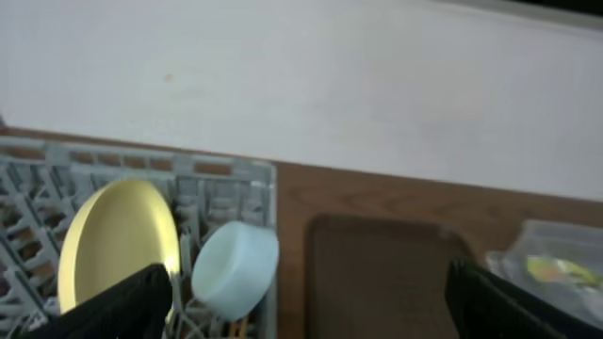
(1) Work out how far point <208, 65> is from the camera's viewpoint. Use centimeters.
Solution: Depth: 55.6 centimeters.
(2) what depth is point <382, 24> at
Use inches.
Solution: 20.1 inches or so.
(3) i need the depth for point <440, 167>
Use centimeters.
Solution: Looks like 68.6 centimeters.
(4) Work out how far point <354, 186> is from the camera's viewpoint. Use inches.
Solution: 25.8 inches.
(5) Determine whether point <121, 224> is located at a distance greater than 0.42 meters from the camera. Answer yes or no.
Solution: no
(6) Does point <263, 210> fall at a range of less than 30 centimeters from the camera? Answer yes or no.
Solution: no
